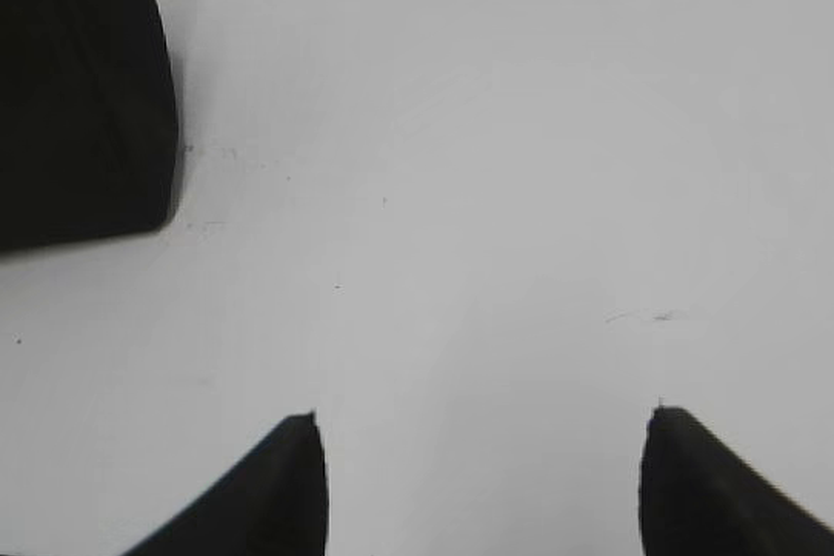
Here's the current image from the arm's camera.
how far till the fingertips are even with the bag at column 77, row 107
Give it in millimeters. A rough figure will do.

251

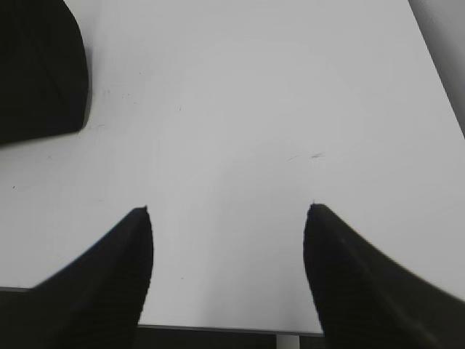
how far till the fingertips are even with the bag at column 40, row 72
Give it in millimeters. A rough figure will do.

251

